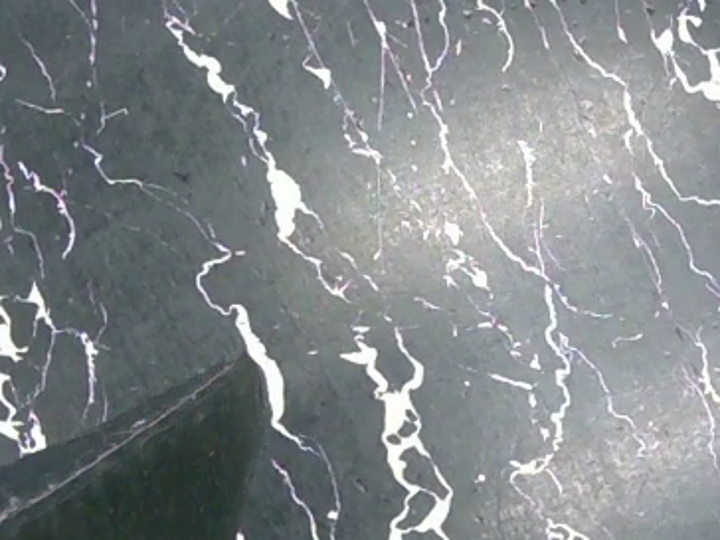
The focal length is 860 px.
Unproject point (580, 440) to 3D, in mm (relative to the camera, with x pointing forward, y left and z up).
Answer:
(347, -92, -71)

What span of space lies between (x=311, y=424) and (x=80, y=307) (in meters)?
0.10

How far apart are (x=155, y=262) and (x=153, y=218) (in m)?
0.02

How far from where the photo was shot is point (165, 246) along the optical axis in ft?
1.17

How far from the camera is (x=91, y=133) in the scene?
1.177ft

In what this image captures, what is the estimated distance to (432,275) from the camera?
35.2 cm

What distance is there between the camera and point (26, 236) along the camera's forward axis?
14.09 inches

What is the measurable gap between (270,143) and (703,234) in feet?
0.61

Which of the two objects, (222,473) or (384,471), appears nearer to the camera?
(222,473)

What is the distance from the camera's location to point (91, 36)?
361 mm

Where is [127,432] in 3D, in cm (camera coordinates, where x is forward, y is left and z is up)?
(11.3, 2.8, -2.0)

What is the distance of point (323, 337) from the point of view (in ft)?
1.16

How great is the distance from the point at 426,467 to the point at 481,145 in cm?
13.5

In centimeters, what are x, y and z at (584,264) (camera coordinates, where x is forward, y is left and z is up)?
(35.1, -9.5, 0.2)

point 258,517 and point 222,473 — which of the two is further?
point 258,517

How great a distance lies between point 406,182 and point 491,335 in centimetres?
7.2

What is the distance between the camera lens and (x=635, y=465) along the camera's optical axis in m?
0.35

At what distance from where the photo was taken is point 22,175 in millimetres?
359

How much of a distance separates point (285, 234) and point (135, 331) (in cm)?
6.9

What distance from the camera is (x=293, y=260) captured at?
35.4 cm
